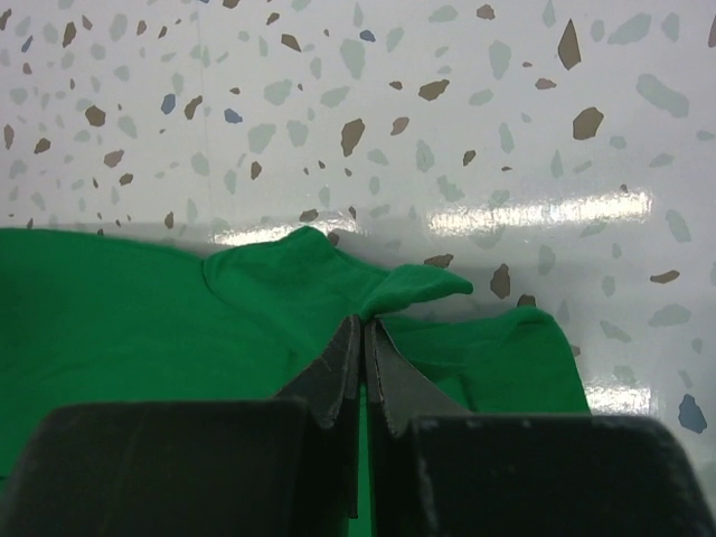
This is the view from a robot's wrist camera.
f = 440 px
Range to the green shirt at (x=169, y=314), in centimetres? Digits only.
33.1
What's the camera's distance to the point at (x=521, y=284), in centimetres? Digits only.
26.3
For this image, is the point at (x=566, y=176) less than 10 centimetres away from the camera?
No.
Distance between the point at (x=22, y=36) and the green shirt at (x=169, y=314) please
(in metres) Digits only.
0.268
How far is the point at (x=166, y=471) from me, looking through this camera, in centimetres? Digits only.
3.1
